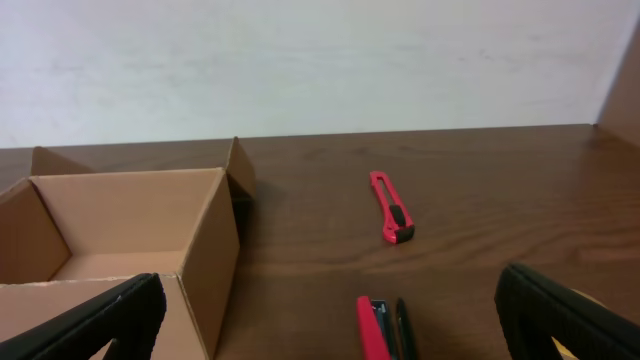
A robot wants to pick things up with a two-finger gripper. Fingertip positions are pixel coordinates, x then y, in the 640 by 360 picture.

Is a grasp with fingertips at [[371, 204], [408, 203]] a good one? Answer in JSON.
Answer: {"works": true}

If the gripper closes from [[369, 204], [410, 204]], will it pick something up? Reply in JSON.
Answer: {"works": true}

